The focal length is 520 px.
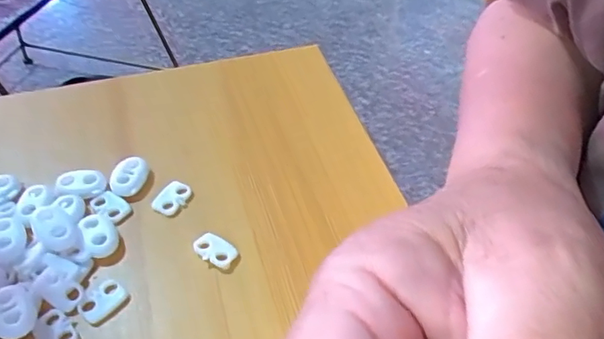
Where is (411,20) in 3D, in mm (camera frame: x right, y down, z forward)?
(287, -394, 1371)

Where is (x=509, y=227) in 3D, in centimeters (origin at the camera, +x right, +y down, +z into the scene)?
(4.5, 1.2, 11.1)

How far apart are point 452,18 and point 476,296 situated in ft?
4.546

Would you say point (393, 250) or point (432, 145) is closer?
point (393, 250)

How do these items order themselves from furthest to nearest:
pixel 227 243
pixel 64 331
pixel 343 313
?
pixel 227 243 > pixel 64 331 > pixel 343 313

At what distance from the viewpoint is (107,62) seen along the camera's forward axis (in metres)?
1.220

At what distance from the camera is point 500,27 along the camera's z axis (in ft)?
0.874

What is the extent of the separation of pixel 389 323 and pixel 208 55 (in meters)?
1.281

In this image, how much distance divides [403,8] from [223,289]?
1.343m

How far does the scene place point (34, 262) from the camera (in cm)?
21.3

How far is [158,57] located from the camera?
1.319 metres

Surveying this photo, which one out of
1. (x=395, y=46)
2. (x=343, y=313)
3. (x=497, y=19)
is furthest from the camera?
(x=395, y=46)

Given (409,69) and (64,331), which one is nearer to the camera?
(64,331)

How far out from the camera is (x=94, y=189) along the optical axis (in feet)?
0.791

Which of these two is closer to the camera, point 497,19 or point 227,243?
point 227,243

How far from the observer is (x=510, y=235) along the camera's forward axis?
0.110 metres

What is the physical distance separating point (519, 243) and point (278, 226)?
5.53 inches

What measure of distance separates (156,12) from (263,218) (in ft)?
4.526

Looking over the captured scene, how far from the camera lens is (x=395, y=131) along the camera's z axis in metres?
1.073

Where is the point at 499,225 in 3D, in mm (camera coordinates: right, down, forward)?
(43, 12, 113)

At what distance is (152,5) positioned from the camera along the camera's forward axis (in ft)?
4.991

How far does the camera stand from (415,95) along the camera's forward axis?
1.163 meters

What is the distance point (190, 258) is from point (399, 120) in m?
0.926
